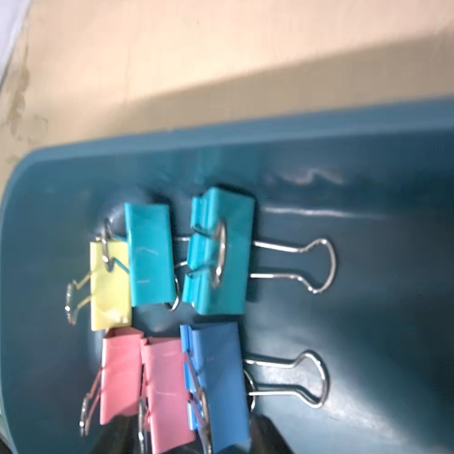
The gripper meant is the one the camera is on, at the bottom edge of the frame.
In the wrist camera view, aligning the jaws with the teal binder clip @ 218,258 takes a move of 1.1 cm to the right and 2.8 cm up.
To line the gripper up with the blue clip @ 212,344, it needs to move 0.9 cm to the right.
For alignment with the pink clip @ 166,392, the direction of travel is left.
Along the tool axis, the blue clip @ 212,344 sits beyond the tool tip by 5.1 cm.
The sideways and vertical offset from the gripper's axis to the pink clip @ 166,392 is 1.3 cm to the left and 4.0 cm down.
